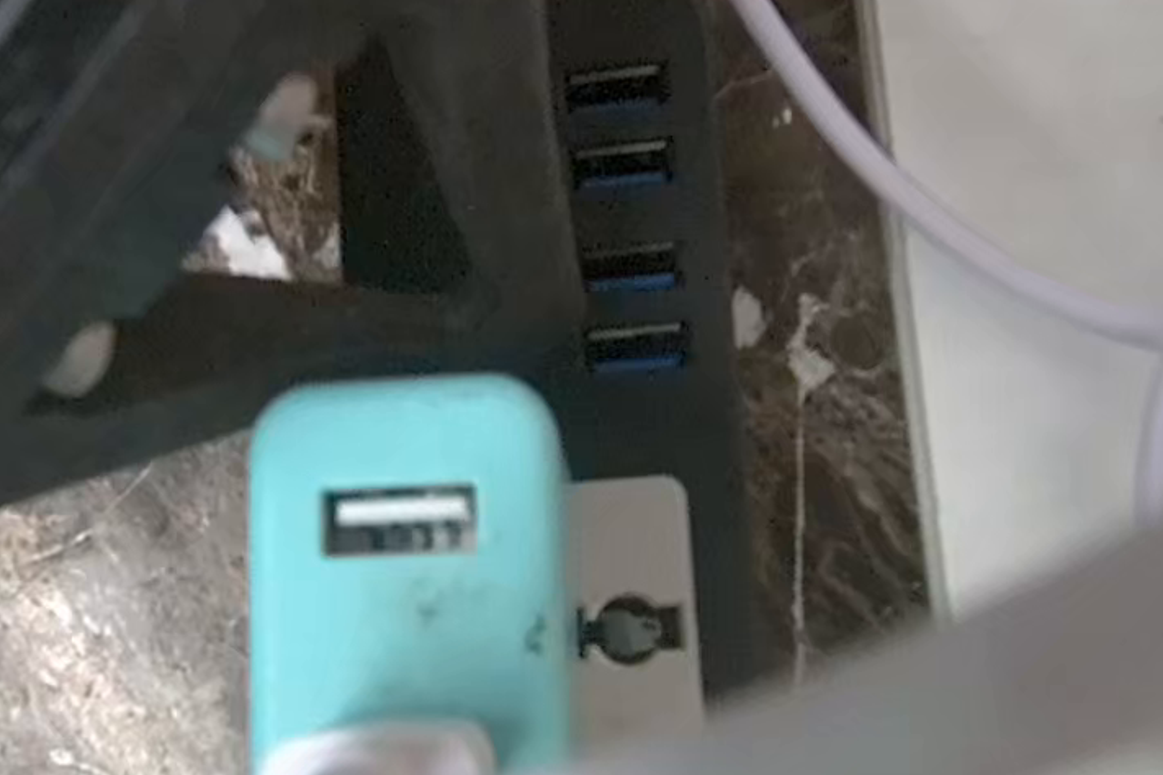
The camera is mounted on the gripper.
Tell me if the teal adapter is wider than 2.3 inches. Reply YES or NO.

NO

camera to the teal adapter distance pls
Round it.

4 inches

